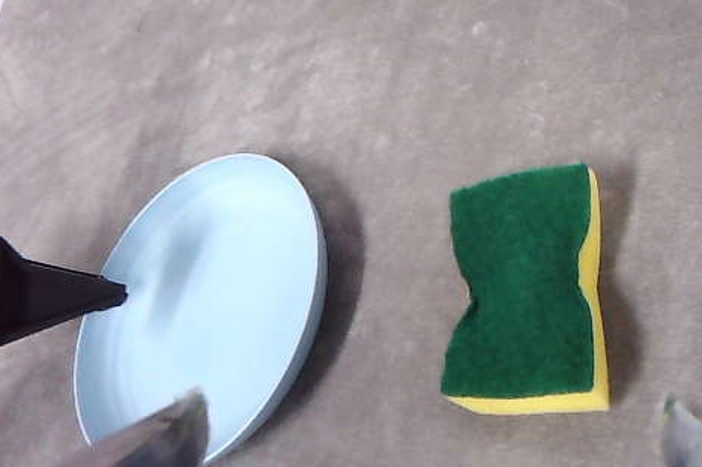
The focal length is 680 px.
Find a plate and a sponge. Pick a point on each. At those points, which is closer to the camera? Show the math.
Plate: at (221, 260), depth ≈ 42.2 cm
Sponge: at (525, 350), depth ≈ 26.4 cm
Depths: 26.4 < 42.2
Answer: sponge
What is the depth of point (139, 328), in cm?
43.0
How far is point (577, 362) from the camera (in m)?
0.254
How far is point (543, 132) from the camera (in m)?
0.337
